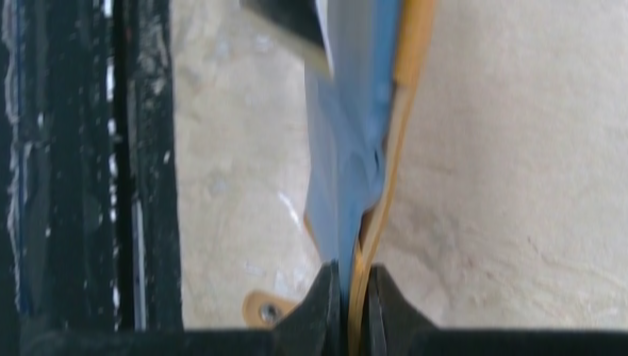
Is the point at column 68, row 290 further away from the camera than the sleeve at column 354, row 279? yes
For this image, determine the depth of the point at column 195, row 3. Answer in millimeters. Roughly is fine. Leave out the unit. 245
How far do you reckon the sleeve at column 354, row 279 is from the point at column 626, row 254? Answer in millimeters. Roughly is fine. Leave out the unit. 126
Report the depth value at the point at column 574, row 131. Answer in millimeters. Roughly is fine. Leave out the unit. 179
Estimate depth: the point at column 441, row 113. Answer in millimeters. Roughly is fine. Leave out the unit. 198
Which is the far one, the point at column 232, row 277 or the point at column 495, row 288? point at column 232, row 277
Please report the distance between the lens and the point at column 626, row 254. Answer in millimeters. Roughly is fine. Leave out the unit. 171
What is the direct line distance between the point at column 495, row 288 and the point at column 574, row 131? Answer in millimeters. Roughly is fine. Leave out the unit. 73
